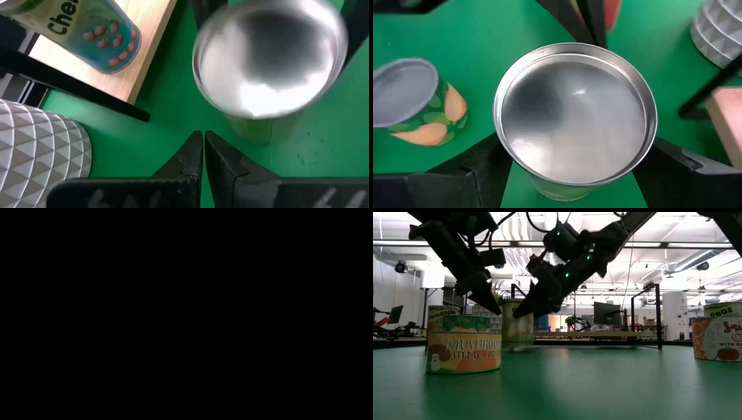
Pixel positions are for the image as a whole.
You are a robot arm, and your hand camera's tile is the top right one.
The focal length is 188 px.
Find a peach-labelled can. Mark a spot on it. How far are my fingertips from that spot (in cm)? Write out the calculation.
Where the fingertips would meet: pixel (575, 136), depth ≈ 10.9 cm
Peach-labelled can: pixel (416, 104), depth ≈ 15.1 cm
Ahead = object depth - fingertip depth = 15.1 - 10.9 = 4.2 cm
Right of the fingertips ≈ -12.5 cm
Down from the fingertips ≈ -1.9 cm
Total distance = √(ahead² + right² + down²) = √(4.2² + (-12.5)² + (-1.9)²) = 13.3 cm
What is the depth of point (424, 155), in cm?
18.8
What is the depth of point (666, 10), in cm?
28.5
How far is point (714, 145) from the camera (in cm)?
17.8
